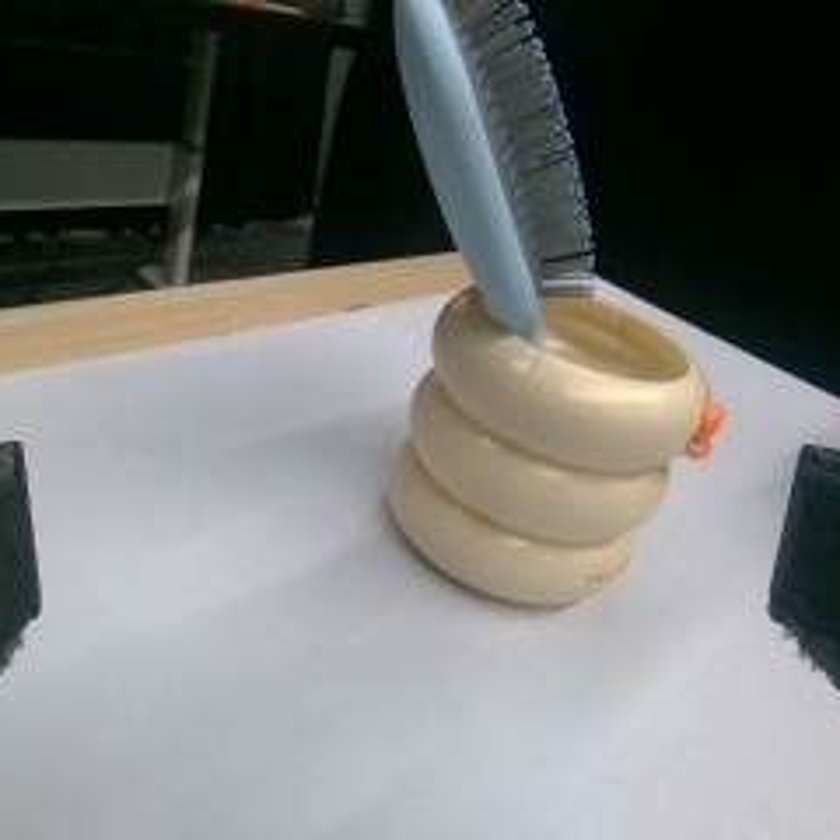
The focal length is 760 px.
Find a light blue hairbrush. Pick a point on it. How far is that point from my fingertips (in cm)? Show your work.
Where the fingertips would meet: at (405, 463), depth ≈ 11.2 cm
Light blue hairbrush: at (474, 61), depth ≈ 21.4 cm
Ahead = object depth - fingertip depth = 21.4 - 11.2 = 10.2 cm
Right of the fingertips ≈ 2.9 cm
Down from the fingertips ≈ -10.8 cm
Straight-line distance = √(ahead² + right² + down²) = √(10.2² + 2.9² + (-10.8)²) = 15.1 cm
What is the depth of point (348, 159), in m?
1.670
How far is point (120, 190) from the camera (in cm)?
173.1
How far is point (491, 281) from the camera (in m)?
0.240
